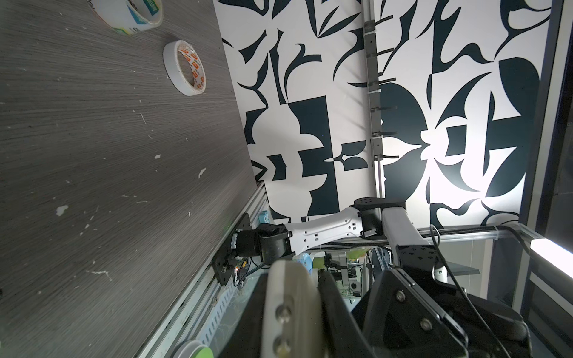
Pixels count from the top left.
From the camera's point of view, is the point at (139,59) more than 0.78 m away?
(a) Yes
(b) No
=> (b)
